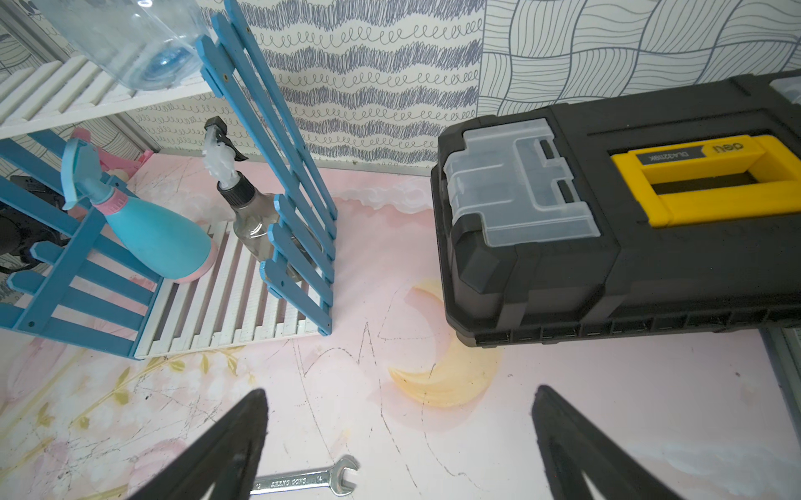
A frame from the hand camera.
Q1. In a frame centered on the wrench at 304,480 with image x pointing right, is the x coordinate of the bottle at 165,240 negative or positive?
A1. Negative

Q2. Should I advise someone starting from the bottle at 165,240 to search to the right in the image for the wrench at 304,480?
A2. Yes

